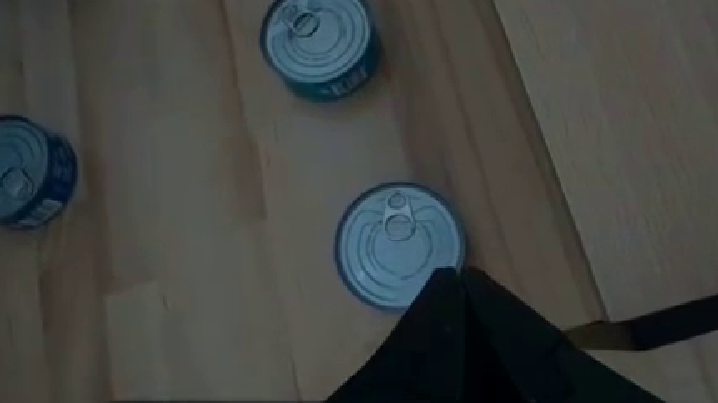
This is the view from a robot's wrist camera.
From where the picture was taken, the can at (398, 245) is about 35.2 cm away.
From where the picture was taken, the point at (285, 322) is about 38.6 cm away.
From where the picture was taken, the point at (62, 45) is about 48.5 cm away.
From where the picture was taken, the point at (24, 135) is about 42.9 cm away.
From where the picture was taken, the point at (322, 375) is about 37.1 cm away.
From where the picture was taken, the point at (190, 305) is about 40.2 cm away.
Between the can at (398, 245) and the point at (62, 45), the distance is 35.2 cm.
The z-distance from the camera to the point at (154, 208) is 42.8 cm.
